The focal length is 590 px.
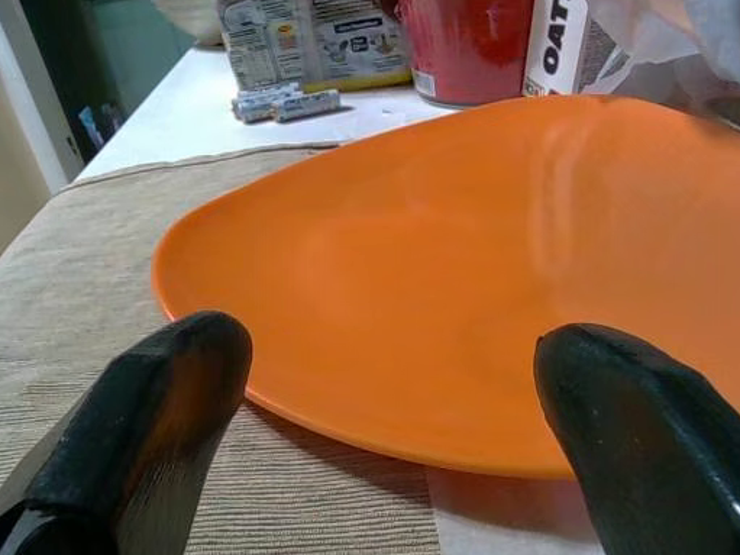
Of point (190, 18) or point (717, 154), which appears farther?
point (190, 18)

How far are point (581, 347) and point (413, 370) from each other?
0.07 meters

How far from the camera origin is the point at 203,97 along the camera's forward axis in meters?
0.46

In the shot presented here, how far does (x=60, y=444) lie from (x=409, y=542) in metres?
0.08

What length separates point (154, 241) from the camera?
256 mm

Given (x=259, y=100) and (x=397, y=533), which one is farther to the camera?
(x=259, y=100)

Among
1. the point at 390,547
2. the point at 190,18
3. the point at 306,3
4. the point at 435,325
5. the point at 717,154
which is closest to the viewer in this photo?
the point at 390,547

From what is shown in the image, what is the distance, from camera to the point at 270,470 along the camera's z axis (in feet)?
0.47

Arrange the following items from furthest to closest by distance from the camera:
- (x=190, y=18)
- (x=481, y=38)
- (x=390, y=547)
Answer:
(x=190, y=18), (x=481, y=38), (x=390, y=547)

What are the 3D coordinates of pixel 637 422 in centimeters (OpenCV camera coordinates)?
(3.4, 1.9, 7.5)

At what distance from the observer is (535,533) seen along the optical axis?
123 millimetres

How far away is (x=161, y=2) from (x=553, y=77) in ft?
1.53

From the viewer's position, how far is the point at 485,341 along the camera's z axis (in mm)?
171

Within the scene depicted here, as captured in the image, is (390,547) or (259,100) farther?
(259,100)

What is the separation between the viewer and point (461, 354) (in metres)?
0.17

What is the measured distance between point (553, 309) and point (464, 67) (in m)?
0.22

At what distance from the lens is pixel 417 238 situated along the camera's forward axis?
22.5cm

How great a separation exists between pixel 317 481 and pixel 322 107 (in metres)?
0.31

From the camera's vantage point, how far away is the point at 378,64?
0.42 m

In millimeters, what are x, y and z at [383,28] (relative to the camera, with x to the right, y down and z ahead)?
(9, -173, 403)

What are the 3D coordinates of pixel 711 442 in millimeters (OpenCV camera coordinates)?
(38, 18, 65)

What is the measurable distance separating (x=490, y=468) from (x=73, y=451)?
88 mm

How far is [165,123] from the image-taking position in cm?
41.6
